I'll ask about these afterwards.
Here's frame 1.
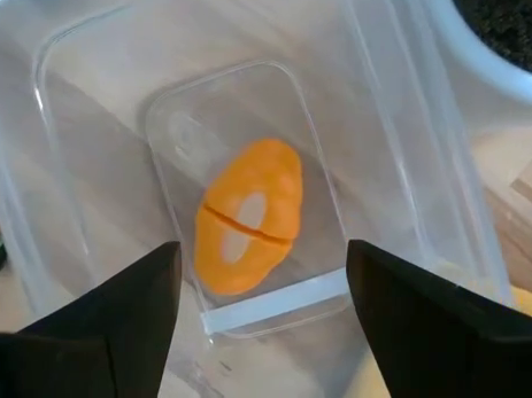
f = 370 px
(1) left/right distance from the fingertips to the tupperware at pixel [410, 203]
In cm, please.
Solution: right by 7.2 cm
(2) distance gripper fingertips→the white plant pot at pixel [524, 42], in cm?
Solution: 9.3 cm
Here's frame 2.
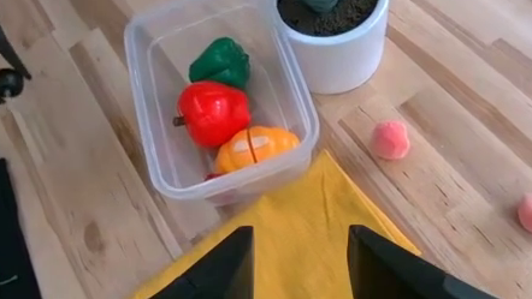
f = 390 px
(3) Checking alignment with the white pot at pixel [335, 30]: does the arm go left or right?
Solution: right
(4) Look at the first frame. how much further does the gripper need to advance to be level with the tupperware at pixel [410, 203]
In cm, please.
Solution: 6.5 cm
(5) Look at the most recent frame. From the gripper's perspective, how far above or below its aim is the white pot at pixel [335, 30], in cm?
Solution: up by 5.5 cm
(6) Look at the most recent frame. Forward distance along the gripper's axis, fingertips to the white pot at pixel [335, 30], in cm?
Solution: 22.3 cm
